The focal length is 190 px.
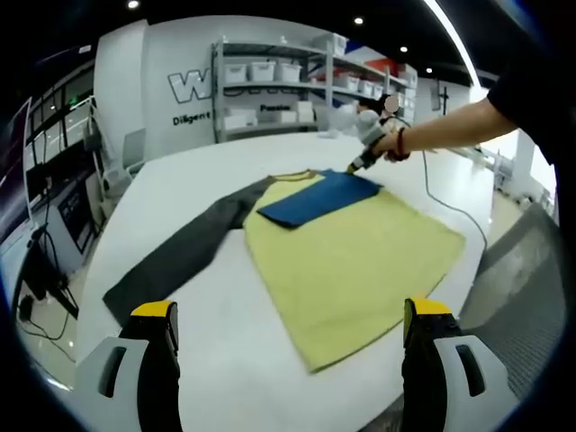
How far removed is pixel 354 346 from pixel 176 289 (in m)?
0.218

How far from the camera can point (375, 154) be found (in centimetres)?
41.4

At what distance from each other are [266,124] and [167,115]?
1354 mm

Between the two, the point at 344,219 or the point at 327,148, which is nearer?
the point at 344,219

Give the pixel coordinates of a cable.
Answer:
[457, 210]

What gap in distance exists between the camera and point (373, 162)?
1.438ft

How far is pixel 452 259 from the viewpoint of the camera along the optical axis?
0.763 ft

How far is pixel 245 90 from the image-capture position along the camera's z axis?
225.0cm

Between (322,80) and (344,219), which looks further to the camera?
(322,80)

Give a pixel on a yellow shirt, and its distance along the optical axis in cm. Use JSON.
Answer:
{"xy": [346, 261], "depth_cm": 25.0}

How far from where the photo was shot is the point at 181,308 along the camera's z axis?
0.179 meters

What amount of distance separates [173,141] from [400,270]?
8.960 feet

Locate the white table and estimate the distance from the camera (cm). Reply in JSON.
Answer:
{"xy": [225, 360], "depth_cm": 13.5}

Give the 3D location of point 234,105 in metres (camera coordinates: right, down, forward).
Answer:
(-0.814, -1.546, 2.286)

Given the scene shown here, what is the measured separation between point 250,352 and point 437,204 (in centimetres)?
51.6

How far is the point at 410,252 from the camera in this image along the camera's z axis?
0.256 m

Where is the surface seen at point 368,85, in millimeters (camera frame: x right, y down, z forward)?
(1331, -2263, 2582)

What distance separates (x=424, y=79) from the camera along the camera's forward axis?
3.331 metres

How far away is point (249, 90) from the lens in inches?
89.90

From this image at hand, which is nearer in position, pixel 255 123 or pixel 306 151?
pixel 306 151
